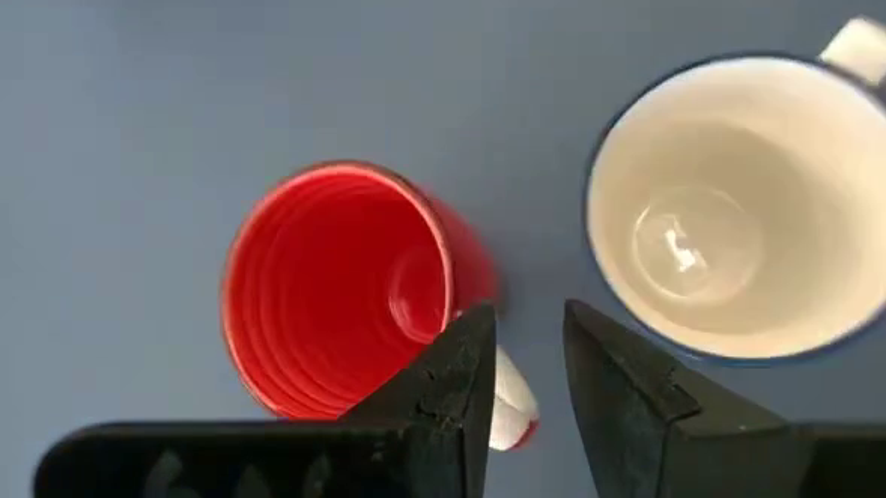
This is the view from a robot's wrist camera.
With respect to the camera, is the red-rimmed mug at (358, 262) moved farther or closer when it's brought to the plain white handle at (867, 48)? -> Closer
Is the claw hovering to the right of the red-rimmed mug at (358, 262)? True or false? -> True
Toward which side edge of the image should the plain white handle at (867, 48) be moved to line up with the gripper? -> Left
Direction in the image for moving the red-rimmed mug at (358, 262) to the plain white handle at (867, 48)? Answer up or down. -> Up
